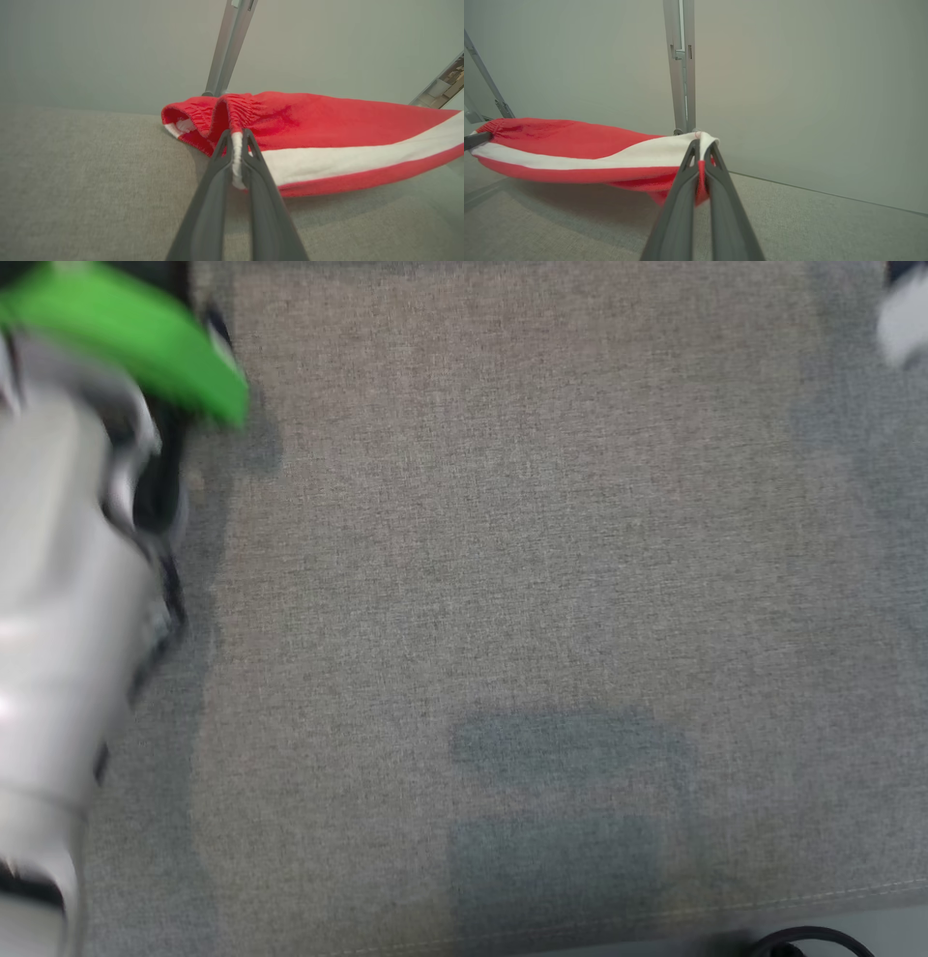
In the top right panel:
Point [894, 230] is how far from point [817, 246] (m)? That's roughly 0.13 metres.
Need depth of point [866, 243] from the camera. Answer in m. 0.21 metres.
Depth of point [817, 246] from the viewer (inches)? Estimated at 8 inches.
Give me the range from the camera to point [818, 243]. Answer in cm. About 21 centimetres from the camera.
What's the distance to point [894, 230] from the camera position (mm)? I'd say 228 millimetres.
